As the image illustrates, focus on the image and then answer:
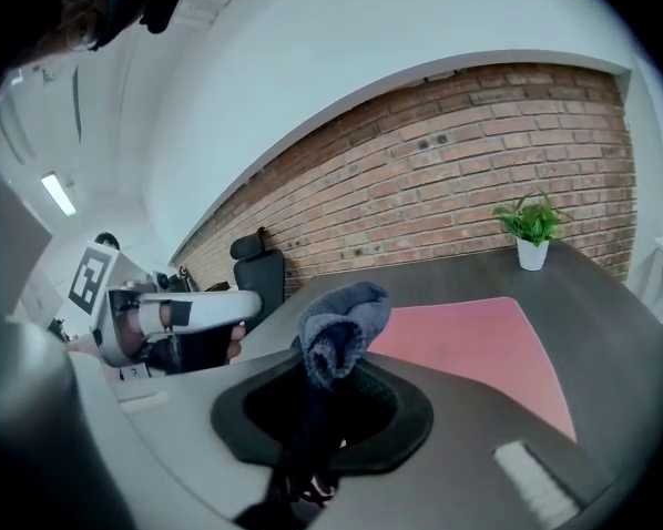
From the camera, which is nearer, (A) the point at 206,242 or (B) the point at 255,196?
(B) the point at 255,196

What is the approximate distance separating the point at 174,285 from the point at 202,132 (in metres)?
3.414

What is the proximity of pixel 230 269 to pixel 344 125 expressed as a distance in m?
1.524

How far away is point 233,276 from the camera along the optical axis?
59.00 inches

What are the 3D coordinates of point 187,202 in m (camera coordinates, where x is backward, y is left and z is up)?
(-1.132, 1.250, 0.550)

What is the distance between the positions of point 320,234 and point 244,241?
53.8cm

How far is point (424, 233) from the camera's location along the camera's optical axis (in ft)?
2.030

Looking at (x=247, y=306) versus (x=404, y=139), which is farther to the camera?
(x=404, y=139)

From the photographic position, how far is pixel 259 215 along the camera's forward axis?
39.15 inches

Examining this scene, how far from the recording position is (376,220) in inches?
27.12

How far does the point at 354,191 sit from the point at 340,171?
0.347 feet

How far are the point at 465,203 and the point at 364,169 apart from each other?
16.18 inches

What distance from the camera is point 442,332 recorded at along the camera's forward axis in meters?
0.315

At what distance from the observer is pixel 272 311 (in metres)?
0.947

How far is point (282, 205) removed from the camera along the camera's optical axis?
0.881m

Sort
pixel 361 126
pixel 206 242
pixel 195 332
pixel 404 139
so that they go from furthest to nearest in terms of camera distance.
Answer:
pixel 206 242 > pixel 361 126 > pixel 404 139 > pixel 195 332

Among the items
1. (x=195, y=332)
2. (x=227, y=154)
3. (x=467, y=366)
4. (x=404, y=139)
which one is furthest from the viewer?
(x=227, y=154)

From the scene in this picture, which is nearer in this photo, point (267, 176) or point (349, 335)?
point (349, 335)

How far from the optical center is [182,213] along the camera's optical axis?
1270 millimetres

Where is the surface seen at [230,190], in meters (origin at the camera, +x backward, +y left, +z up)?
(-0.888, 0.627, 0.466)

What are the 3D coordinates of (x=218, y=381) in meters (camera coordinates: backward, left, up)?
(-0.053, 0.047, -0.049)

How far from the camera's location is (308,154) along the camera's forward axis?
27.24 inches

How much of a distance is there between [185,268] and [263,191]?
8.873 feet
